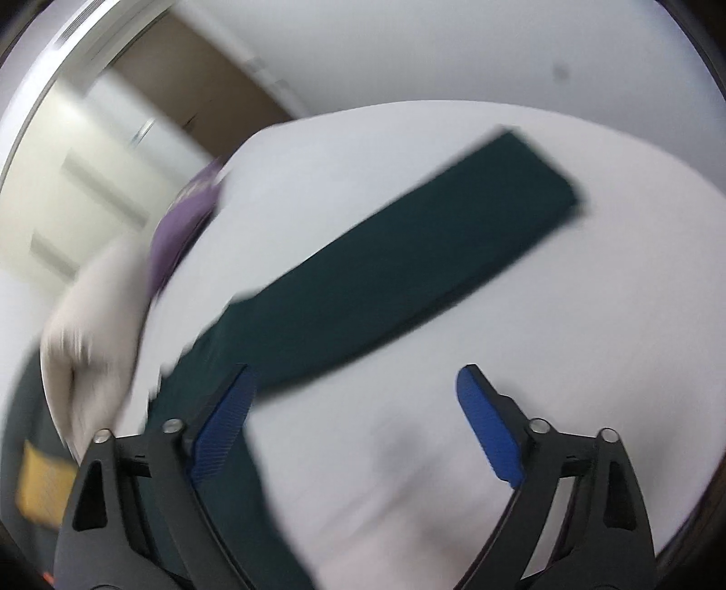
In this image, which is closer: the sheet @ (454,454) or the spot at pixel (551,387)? the spot at pixel (551,387)
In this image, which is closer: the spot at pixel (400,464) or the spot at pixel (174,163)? the spot at pixel (400,464)
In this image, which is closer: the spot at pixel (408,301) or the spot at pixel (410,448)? the spot at pixel (410,448)
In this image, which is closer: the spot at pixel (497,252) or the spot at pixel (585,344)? the spot at pixel (585,344)
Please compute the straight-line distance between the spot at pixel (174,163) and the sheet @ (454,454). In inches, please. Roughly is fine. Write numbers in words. one hundred seven inches
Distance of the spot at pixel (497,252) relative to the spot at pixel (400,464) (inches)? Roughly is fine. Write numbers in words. seven inches
